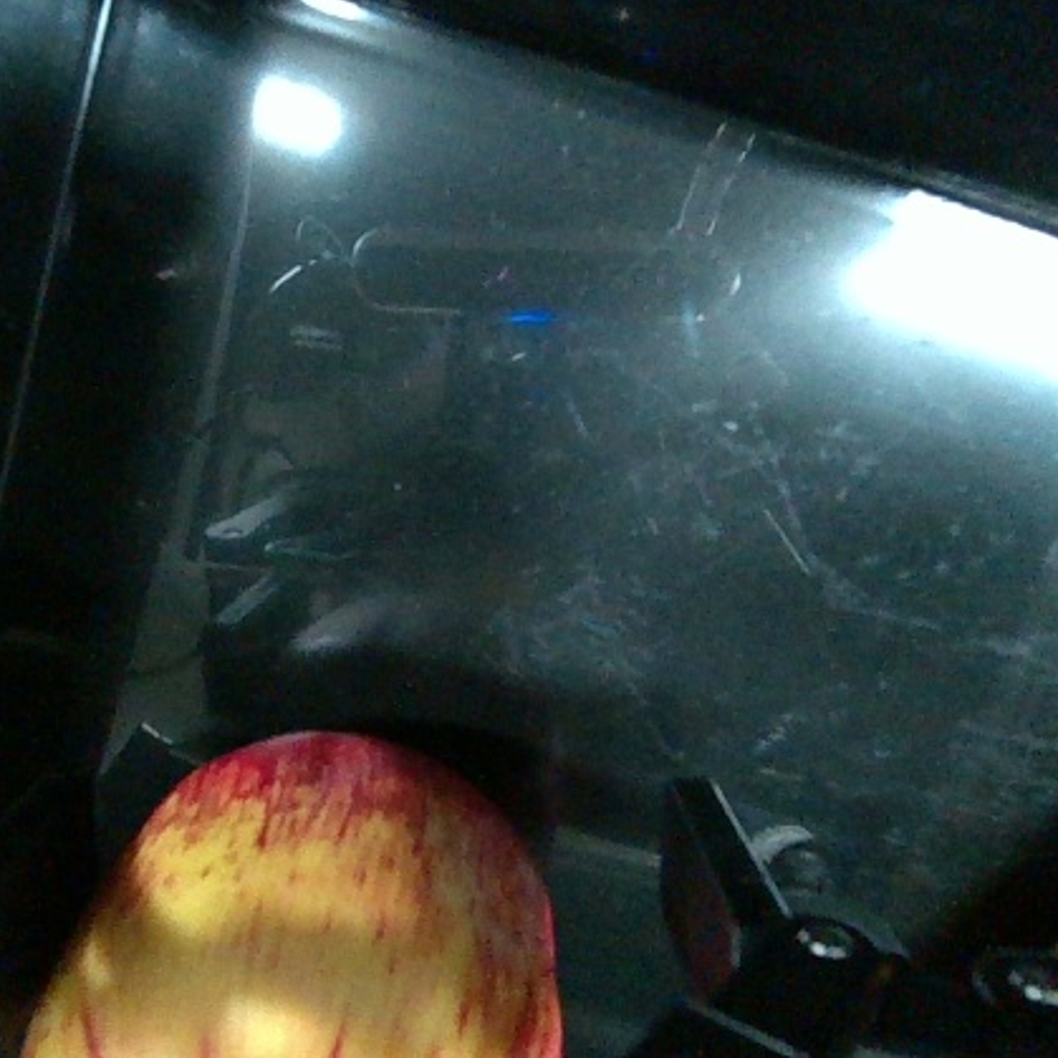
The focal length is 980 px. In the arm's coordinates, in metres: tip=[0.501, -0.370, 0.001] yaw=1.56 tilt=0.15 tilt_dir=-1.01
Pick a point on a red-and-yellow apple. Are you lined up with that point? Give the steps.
Red-and-yellow apple: pixel (301, 922)
Going straight down, the gripper lands at: (384, 816)
Offset right in the picture: about 0.002 m
Offset up in the picture: about 0.019 m (measured in the arm's xy plane; from this camera angle, the point appears below the landing spot)
Picture right, in the arm's axes = (cos(yaw), sin(yaw)) = (cos(1.56), sin(1.56)) = (0.011, 1.000)
Picture up, in the arm's axes = (-sin(yaw), cos(yaw)) = (-1.000, 0.011)
Move = offset right * picture right + offset up * picture up = 0.002 * (0.011, 1.000) + 0.019 * (-1.000, 0.011) = (-0.019, 0.002) m
Goal = tip + move = (0.501, -0.370) + (-0.019, 0.002) = (0.482, -0.368) m
Distance to move = sqrt((-0.019)^2 + 0.002^2) = 0.019 m
Lined up (within 0.02 m)? 0.019 < 0.02, so yes
